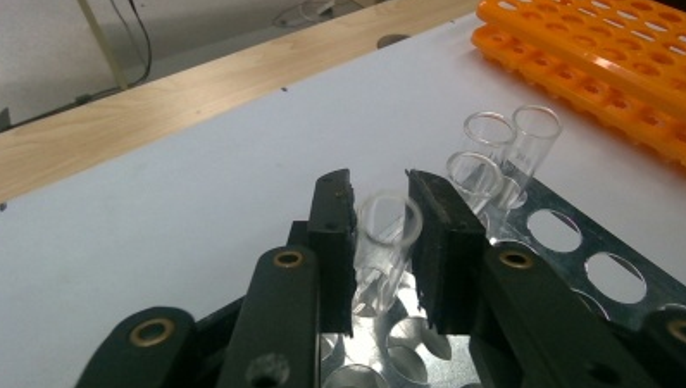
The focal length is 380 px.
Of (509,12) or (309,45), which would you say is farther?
(309,45)

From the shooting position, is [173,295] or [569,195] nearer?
[173,295]

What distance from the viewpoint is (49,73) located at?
56.78 inches

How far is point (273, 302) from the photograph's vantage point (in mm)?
61

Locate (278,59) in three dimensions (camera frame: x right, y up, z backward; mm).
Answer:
(-63, 131, -365)

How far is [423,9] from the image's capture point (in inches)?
17.16

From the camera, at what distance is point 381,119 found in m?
0.283

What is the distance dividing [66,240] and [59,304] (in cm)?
4.0

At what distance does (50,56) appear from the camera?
151.4 cm

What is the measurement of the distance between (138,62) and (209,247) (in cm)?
156.7

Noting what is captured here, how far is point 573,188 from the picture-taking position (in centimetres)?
24.8

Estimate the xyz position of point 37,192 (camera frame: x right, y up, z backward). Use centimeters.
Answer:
(-19.1, 0.1, -23.0)

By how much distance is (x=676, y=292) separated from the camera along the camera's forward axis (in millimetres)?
109

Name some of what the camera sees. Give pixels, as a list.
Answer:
- clear test tube (388, 240)

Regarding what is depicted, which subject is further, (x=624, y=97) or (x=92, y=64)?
(x=92, y=64)

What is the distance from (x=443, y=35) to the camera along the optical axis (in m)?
0.363

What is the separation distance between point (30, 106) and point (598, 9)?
1676mm

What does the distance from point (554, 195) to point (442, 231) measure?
3.68 inches
